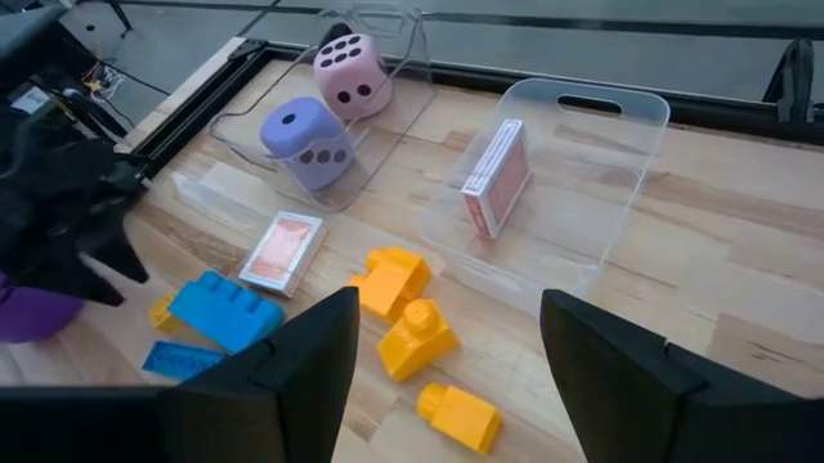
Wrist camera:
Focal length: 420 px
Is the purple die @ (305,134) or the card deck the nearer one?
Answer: card deck
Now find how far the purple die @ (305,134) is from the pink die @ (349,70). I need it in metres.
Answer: 0.114
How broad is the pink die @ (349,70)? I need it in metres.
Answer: 0.085
